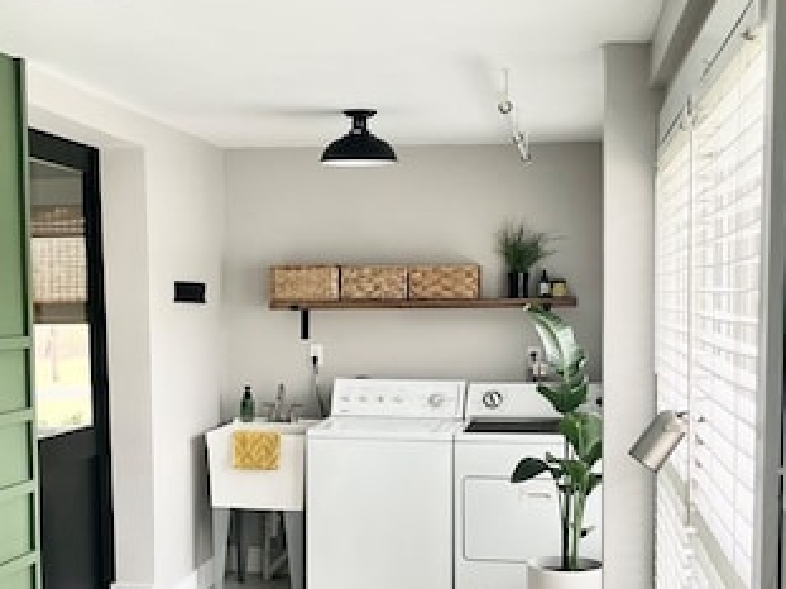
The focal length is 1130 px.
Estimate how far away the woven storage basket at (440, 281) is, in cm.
565.2
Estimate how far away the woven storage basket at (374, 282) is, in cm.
571.9
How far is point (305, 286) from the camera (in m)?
5.777
